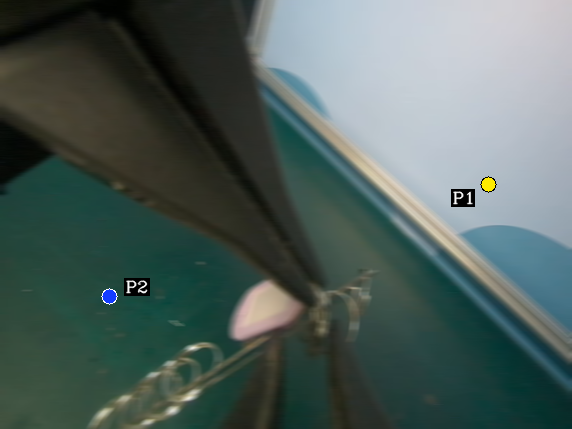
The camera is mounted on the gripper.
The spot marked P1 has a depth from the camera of 451 mm.
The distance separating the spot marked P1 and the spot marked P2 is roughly 640 mm.
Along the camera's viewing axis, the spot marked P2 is 297 mm out.
